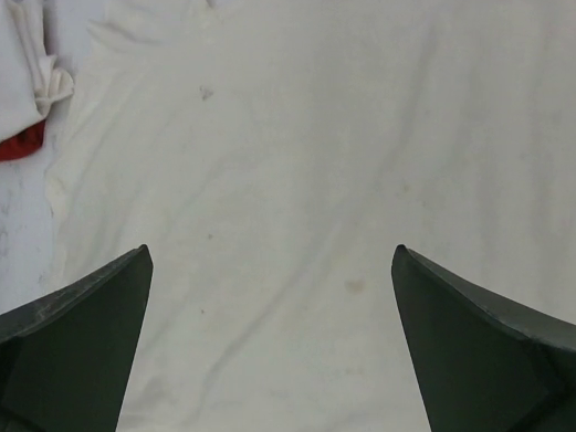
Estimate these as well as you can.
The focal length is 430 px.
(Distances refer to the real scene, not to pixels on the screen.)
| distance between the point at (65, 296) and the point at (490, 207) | 12.4 in |
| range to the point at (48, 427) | 3.3 in |
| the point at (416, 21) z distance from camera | 15.0 in |
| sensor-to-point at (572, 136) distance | 12.5 in |
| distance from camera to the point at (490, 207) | 13.2 in |
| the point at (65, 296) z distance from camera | 3.9 in |
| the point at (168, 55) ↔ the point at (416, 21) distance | 11.5 in |
